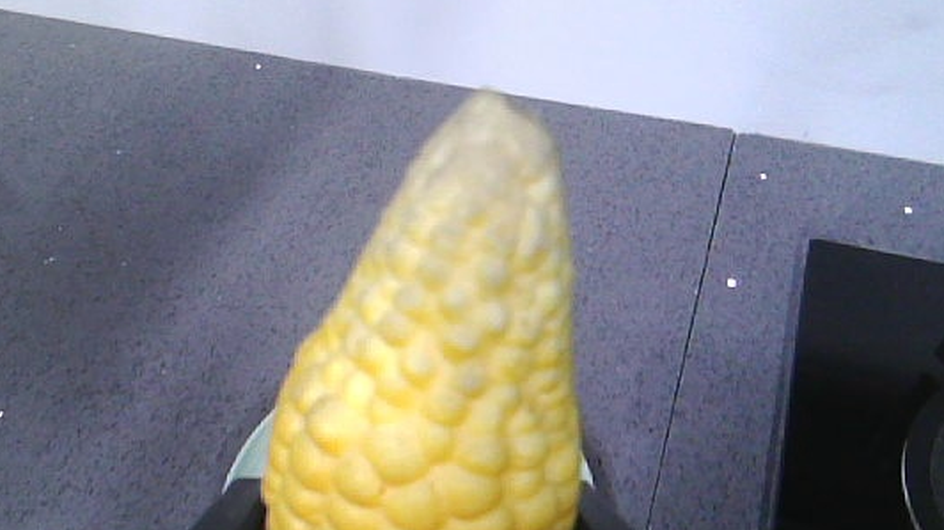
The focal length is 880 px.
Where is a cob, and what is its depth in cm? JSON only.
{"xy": [421, 484], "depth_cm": 9.3}
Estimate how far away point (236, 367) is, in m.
0.549
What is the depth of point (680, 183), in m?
0.631
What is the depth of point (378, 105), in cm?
71.1
